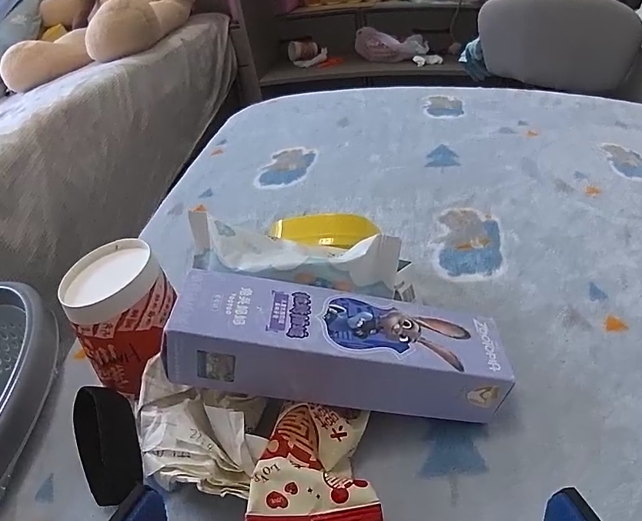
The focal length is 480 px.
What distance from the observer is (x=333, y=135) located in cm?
51.2

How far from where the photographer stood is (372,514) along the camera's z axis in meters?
0.147

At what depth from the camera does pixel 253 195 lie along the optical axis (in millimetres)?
424

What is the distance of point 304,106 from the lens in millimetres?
609

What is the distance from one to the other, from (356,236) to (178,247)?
0.589 ft

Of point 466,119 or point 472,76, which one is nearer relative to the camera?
point 466,119

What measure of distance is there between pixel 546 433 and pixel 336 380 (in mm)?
106

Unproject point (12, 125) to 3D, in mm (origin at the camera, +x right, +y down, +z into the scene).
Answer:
(-580, -288, 737)

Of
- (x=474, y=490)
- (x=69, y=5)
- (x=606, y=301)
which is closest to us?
(x=474, y=490)

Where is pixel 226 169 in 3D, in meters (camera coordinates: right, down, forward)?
(-0.097, -0.096, 0.480)

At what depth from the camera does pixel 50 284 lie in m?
0.754

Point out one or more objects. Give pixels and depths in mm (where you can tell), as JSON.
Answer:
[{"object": "black band", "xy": [107, 450]}, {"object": "red-white snack wrapper", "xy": [313, 489], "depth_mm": 152}, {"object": "red paper cup", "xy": [115, 312], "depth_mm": 204}]

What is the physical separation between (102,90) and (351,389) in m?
0.992

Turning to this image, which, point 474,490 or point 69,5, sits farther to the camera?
point 69,5

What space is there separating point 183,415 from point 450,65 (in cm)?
129.5

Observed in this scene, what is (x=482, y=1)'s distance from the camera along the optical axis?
1.388m

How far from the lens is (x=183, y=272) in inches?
13.56

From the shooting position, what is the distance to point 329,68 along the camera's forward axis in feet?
4.447
